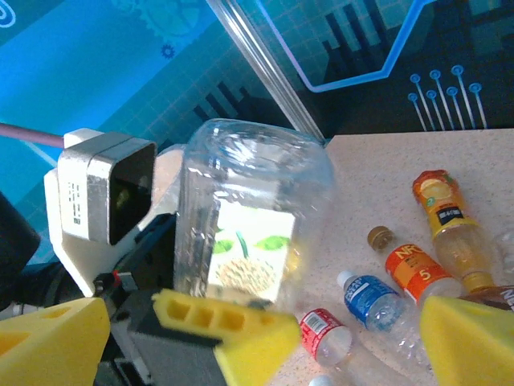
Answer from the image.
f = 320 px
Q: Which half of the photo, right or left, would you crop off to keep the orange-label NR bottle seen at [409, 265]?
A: left
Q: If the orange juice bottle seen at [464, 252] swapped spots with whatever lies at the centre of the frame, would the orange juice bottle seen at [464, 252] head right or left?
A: left
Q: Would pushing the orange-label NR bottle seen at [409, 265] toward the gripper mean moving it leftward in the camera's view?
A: yes
